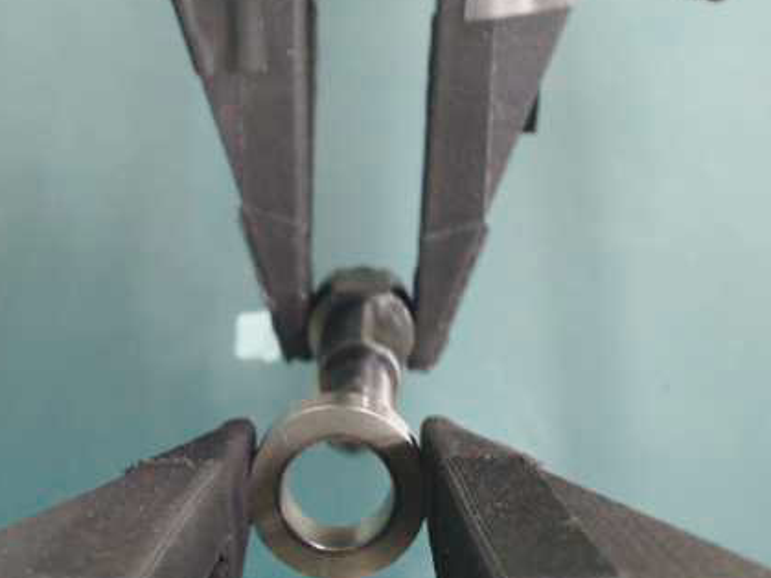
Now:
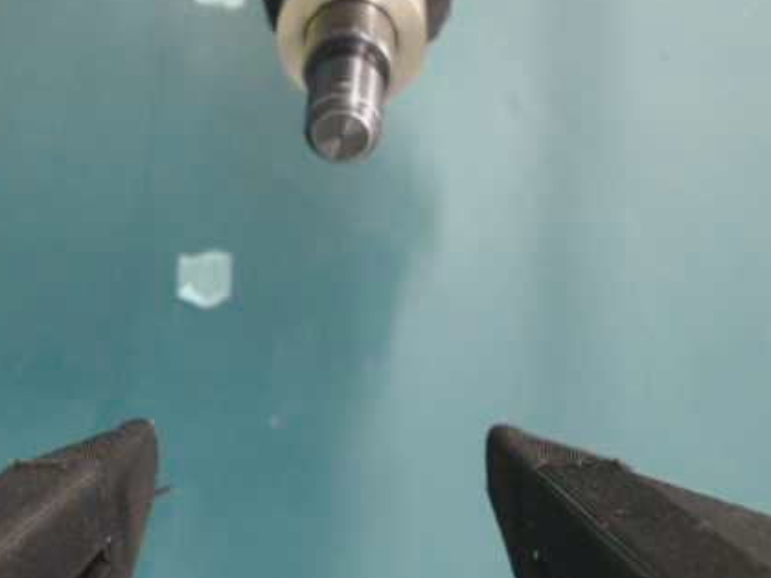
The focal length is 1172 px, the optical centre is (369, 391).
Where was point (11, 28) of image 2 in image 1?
[75, 388]
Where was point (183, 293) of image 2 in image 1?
out of view
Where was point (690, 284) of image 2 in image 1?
out of view
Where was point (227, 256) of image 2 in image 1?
out of view
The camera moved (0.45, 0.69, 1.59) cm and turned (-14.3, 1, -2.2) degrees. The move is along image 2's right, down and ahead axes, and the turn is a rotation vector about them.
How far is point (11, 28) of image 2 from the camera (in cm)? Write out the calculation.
In image 1: (75, 388)
Lens distortion: small
With the camera's turn undone = (75, 388) rotated by (14.3, -1, 2.2) degrees = (49, 76)
Shift in y = 76 - 28 = 48 px
Pixels from centre = 76 - 391 = -315 px
Depth = (focal length * move down - pixels from centre * move ahead) / shift = (1172 * 0.69 - (-315) * 1.59) / 48 = (808.68 - (-500.85)) / 48 = 1309.53 / 48 = 27.3 cm
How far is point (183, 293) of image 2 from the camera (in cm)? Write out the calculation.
In image 1: out of view, so can't triangulate
Depth by eye ≈ 25.9 cm
